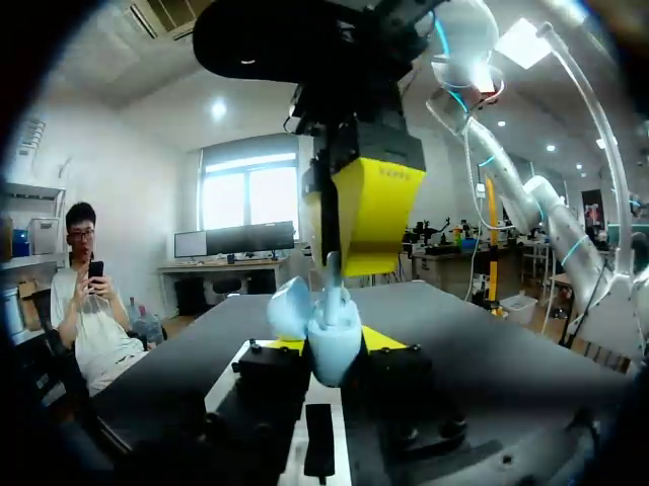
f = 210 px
Query: Give the depth of the small white earbud near 334,276 relative to the camera.
Result: 9 cm.
Query: How far away does the surface at 220,122 sit from the point where this was shot?
Result: 214 cm.
Query: The surface at 308,127 closer than 30 cm to the lens? Reply YES or NO.
Result: YES.
Query: So how far is the small white earbud near 334,276 from the surface at 170,188?
Result: 324 cm.
Query: Guess how far the surface at 430,293 is from the lens.
Result: 57 cm.
Query: What distance is there between the surface at 308,127 and the surface at 356,242?
Result: 10 cm.
Query: Report the depth value at the surface at 170,188.
Result: 224 cm.
